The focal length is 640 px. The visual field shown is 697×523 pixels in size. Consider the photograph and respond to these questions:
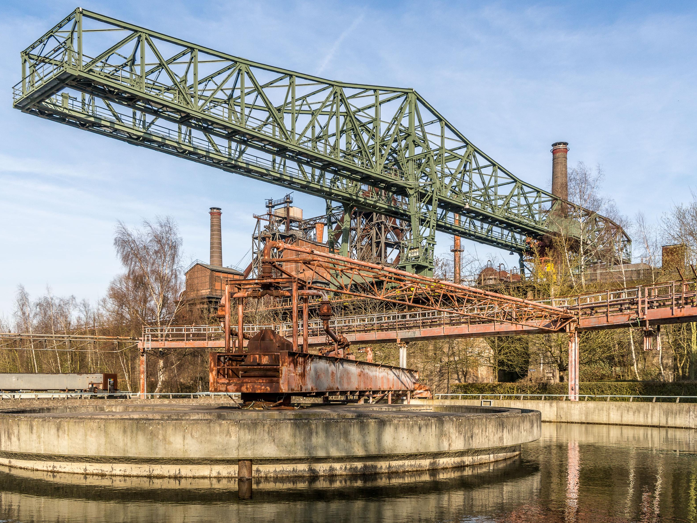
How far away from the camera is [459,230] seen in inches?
2325

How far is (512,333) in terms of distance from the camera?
3468 cm

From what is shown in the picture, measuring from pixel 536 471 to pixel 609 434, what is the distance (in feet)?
36.6

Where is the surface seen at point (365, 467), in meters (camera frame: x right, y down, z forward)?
(0.33, 4.04, 12.46)

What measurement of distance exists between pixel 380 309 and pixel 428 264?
6738 millimetres

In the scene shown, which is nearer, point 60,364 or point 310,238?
point 60,364

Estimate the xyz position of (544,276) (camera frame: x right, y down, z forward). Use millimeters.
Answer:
(13683, 1023, 44303)

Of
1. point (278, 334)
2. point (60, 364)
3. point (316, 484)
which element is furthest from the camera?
point (60, 364)

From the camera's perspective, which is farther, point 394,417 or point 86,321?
point 86,321

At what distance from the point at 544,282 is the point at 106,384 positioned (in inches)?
1136

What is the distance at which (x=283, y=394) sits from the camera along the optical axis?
16201mm

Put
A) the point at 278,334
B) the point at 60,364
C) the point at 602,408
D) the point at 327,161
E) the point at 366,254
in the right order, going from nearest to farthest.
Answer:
the point at 278,334 → the point at 602,408 → the point at 327,161 → the point at 60,364 → the point at 366,254

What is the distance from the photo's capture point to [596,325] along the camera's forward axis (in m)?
31.3

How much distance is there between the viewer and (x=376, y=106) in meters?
52.7

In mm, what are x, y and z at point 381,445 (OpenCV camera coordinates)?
(641, 3569, 12308)

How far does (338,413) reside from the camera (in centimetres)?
1600

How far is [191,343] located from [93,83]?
17.8 metres

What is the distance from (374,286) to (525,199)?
4413 cm

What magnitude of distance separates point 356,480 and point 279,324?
3609 cm

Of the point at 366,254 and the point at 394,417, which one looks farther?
the point at 366,254

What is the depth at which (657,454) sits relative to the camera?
16937 mm

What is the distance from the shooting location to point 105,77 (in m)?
32.5

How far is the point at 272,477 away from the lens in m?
11.8
